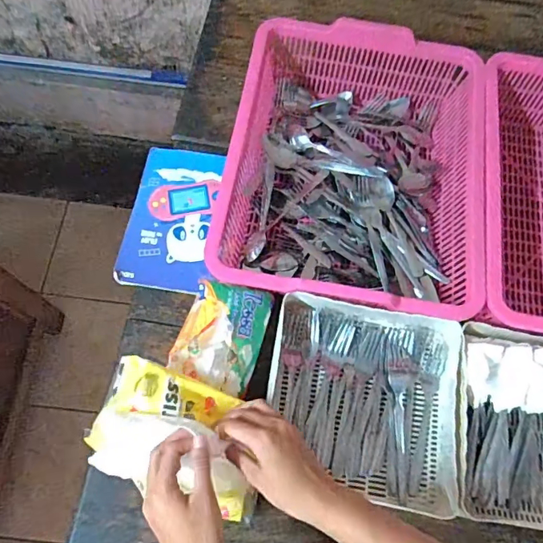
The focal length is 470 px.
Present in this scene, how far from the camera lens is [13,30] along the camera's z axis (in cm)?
127.9

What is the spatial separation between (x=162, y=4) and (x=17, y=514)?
1.252 m

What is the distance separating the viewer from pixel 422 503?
0.520 metres

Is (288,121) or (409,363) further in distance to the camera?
(288,121)

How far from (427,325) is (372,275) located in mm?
92

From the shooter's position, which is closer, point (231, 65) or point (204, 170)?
point (204, 170)

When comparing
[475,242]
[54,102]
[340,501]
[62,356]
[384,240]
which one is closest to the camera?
[340,501]

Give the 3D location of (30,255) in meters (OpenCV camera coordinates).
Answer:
(-0.682, -0.047, 1.335)

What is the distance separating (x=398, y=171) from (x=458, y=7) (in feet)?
1.260

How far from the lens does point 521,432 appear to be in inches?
21.41

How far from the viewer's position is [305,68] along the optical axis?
2.256ft

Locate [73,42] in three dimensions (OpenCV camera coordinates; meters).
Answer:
(-0.543, -0.628, 1.290)

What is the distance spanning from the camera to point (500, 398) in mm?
544

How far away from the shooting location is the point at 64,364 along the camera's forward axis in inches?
48.81

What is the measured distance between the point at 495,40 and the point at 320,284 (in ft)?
2.011

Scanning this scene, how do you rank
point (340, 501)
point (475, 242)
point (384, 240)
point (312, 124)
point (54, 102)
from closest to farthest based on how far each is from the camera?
1. point (340, 501)
2. point (475, 242)
3. point (384, 240)
4. point (312, 124)
5. point (54, 102)

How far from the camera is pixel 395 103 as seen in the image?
2.252 feet

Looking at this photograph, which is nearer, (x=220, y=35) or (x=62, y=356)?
(x=220, y=35)

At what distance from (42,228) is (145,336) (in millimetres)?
922

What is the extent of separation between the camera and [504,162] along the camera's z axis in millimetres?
667

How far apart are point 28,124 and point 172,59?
504 mm

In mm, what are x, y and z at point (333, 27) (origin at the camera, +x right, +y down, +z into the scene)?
(84, -332, 641)

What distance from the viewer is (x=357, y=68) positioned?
67.3 cm
